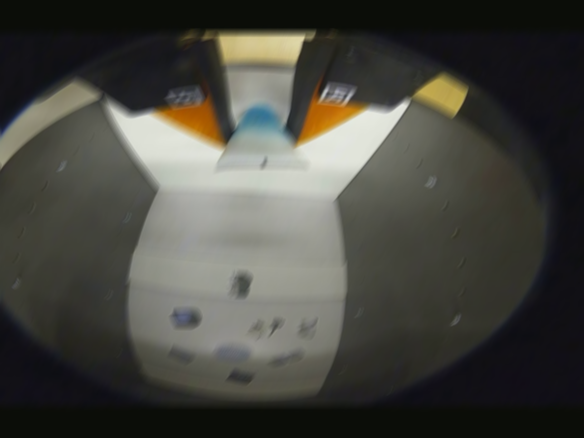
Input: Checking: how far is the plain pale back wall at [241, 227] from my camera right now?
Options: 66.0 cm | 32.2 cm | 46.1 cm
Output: 32.2 cm
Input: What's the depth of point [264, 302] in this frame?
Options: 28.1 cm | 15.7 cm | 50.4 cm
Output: 28.1 cm
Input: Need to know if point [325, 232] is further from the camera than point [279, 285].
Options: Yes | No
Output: Yes
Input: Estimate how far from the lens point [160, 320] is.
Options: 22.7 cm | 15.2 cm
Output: 22.7 cm
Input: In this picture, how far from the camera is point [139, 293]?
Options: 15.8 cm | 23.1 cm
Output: 23.1 cm
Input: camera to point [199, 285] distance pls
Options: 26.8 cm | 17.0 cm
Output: 26.8 cm
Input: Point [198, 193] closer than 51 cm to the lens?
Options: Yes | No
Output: Yes
